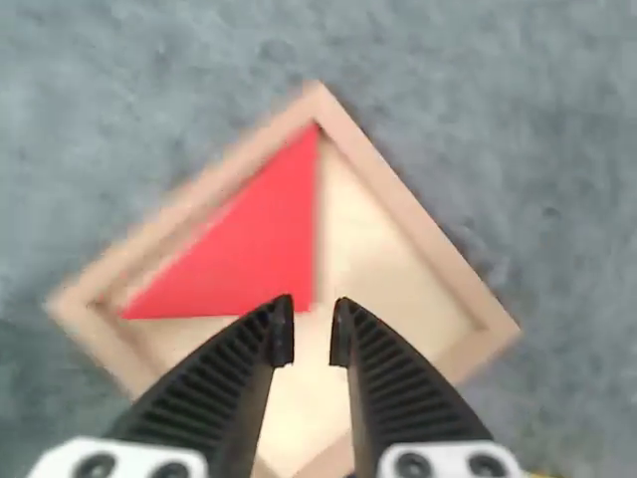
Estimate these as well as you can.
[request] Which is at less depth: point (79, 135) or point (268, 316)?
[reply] Point (268, 316)
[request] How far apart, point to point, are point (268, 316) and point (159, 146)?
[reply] 8.5 cm
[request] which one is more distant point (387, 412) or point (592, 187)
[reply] Point (592, 187)
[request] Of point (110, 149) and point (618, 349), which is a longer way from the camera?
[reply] Point (618, 349)
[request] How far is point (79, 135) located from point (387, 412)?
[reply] 14.1 cm
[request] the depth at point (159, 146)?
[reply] 16.2 cm
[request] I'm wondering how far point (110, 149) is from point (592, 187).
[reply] 18.2 cm
